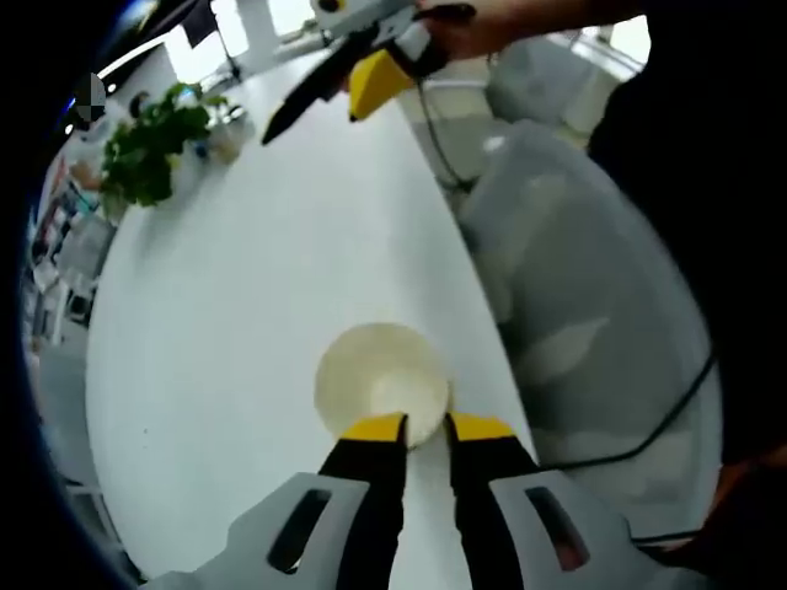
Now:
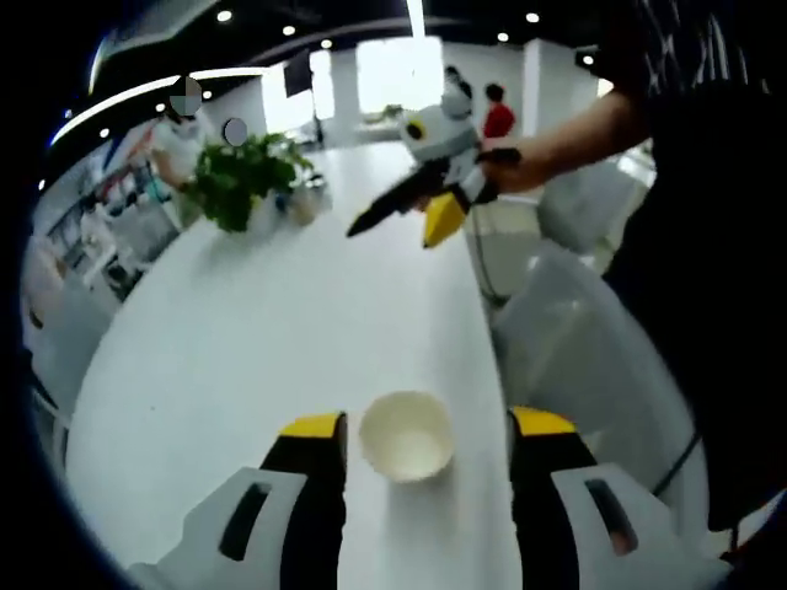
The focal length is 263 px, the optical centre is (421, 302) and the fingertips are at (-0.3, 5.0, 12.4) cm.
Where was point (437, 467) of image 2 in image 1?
[434, 418]
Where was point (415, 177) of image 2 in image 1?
[336, 55]
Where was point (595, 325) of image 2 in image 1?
[583, 203]
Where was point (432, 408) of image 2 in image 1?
[410, 343]
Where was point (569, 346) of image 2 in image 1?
[555, 231]
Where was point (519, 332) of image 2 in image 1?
[491, 218]
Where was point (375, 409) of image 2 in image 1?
[338, 348]
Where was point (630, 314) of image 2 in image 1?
[621, 191]
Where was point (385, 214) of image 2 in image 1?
[306, 106]
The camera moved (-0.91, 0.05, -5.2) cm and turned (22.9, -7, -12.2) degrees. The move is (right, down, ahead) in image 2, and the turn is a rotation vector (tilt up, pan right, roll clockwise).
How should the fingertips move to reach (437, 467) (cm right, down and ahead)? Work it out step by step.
In image 1: (434, 418)
Lens distortion: too large to triangulate
Depth by eye: about 15.5 cm
Right of the camera: about 1.1 cm
Down from the camera: about 11.4 cm
Offset = (right, down, depth) - fingertips = (1.1, 11.4, 15.5) - (-0.3, 5.0, 12.4) = (1.4, 6.4, 3.1) cm
Between the fingers? no
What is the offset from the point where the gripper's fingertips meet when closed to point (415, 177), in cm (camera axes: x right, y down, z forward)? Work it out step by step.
In image 1: (336, 55)
Lens distortion: too large to triangulate
Depth by eye: about 28.2 cm
Right of the camera: about -0.7 cm
Down from the camera: about -14.6 cm
Offset = (right, down, depth) - fingertips = (-0.7, -14.6, 28.2) - (-0.3, 5.0, 12.4) = (-0.4, -19.6, 15.8) cm
Between the fingers? no
